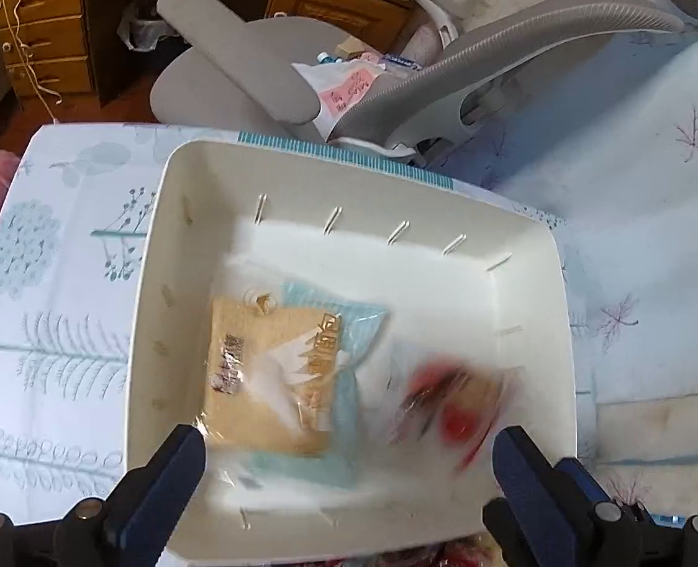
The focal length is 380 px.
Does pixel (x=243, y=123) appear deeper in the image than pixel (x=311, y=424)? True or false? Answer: True.
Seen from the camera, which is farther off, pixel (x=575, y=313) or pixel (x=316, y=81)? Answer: pixel (x=316, y=81)
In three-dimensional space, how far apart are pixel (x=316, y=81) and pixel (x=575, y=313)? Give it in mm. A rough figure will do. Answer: 563
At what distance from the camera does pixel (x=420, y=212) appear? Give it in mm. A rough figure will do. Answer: 304
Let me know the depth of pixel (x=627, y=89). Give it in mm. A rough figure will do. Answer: 308
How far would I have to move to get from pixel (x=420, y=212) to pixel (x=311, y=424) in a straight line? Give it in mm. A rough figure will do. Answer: 183
